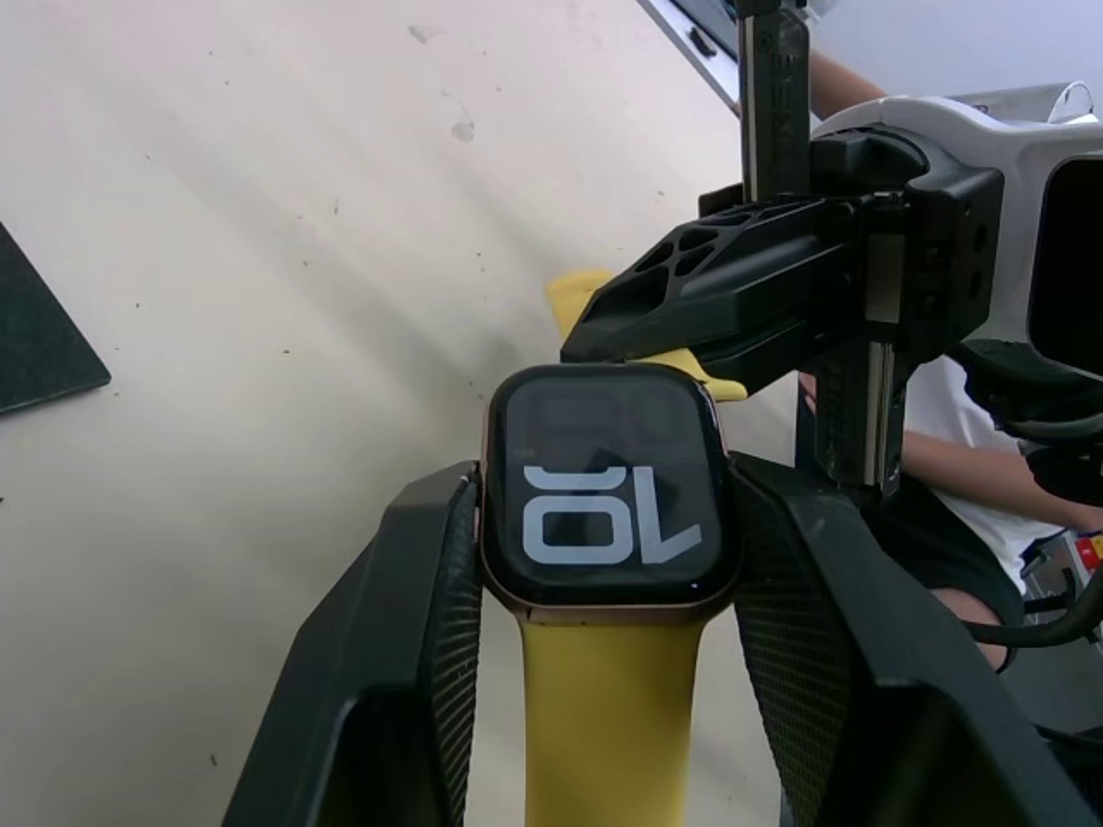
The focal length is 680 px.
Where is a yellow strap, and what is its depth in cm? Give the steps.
Pixel: (607, 688)
Edges: (526, 724), (690, 724)
Size in the image = 690 - 526 = 164 px
Real size ≈ 2.2 cm
Distance = focal length * real size / size in the image = 680 * 2.2 / 164 = 9.1 cm
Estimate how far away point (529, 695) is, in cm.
8.9
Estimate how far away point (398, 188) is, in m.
0.23
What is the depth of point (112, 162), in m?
0.16
